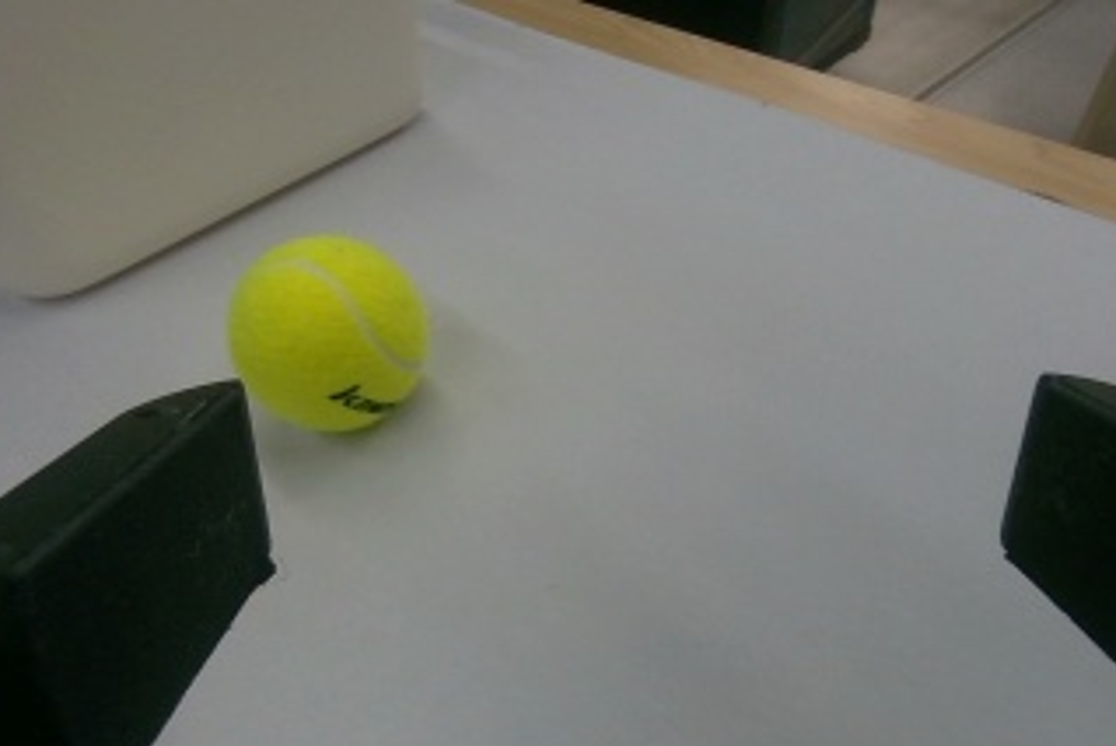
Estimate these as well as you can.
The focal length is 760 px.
Is the ball more than 10 centimetres in width? (Y/N)
N.
Distance of the ball from the lens? I need it in centimetres. Round it. Digits only.
23
